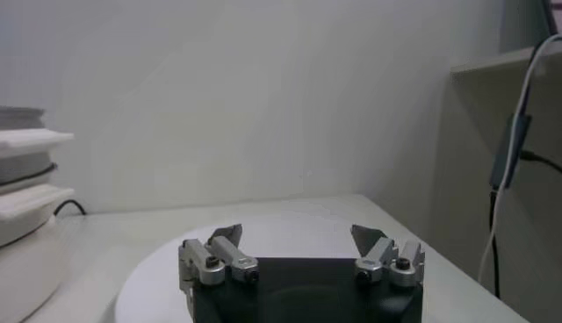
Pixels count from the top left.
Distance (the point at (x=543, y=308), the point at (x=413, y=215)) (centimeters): 46.8
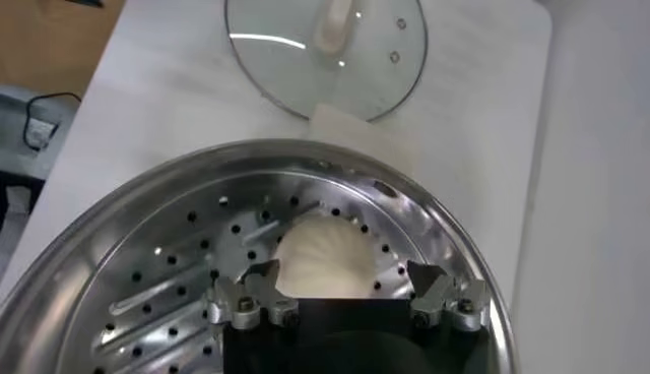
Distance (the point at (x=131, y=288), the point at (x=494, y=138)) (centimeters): 48.6
